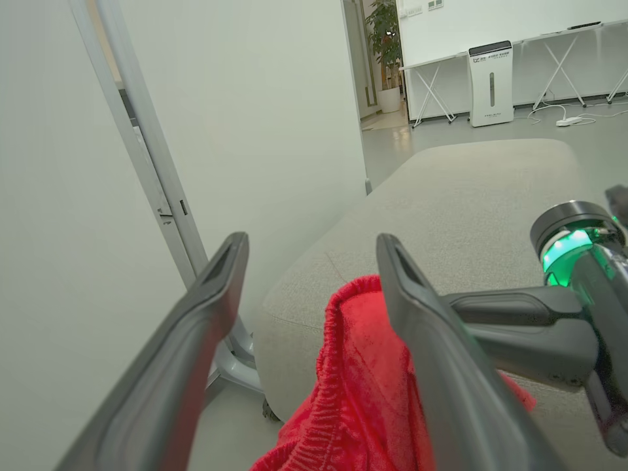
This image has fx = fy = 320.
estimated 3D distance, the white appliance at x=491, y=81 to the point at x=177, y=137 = 295.1 cm.
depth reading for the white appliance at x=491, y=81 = 272.0 cm.
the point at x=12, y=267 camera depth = 45.2 cm.
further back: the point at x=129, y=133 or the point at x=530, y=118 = The point at x=530, y=118.
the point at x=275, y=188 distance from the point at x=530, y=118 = 301.3 cm.
